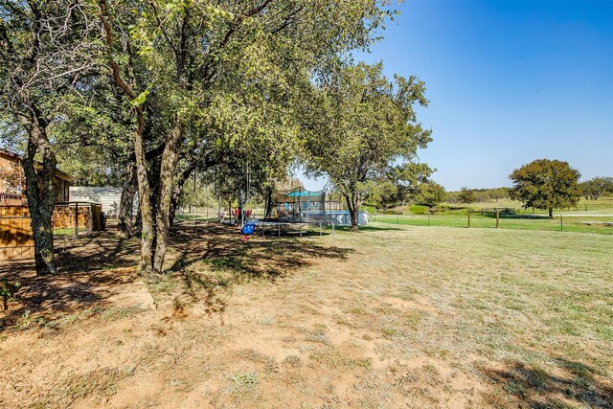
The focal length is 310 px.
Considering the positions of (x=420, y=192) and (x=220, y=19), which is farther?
(x=420, y=192)

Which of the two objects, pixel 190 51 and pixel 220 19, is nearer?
pixel 220 19

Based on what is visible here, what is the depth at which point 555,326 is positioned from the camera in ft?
15.2

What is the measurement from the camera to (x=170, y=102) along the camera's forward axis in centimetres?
658

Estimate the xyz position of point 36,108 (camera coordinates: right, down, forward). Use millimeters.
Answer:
(-5690, -2021, 6527)

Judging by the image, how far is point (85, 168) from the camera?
3106cm

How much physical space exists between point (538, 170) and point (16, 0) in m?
49.0

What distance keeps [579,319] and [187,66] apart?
8851 mm

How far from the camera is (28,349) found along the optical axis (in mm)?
3424

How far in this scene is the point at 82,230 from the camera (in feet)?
51.2

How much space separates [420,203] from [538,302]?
61186mm

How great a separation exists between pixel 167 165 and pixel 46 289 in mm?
3134

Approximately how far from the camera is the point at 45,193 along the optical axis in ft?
20.8

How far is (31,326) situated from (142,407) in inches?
96.3

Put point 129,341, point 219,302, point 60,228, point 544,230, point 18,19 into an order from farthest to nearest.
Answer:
1. point 544,230
2. point 60,228
3. point 18,19
4. point 219,302
5. point 129,341

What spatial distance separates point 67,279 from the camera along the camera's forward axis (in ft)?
20.2

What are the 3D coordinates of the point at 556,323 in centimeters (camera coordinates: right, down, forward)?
(384, 182, 474)

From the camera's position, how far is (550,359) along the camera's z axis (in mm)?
3621

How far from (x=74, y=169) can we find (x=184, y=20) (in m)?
32.3

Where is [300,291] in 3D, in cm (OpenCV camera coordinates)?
(-13, 176, 625)

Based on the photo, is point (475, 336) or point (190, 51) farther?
point (190, 51)

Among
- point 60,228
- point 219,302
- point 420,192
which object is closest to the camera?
point 219,302

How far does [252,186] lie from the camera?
2134 centimetres
